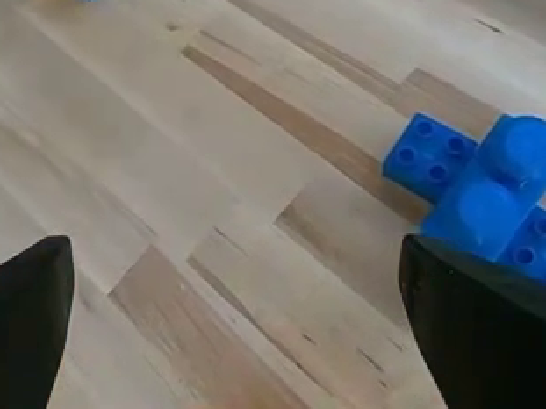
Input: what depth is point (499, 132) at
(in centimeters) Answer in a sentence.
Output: Its depth is about 24.9 cm.
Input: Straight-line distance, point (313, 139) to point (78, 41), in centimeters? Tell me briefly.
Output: About 17.0 cm, straight-line.
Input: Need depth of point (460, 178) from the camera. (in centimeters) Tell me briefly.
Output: About 25.4 cm from the camera.
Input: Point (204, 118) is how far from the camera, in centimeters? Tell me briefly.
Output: Roughly 32.9 cm from the viewpoint.
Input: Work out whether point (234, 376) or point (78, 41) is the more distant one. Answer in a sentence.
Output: That would be point (78, 41).
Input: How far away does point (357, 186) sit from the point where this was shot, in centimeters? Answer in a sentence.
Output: It's roughly 30.7 cm from the lens.
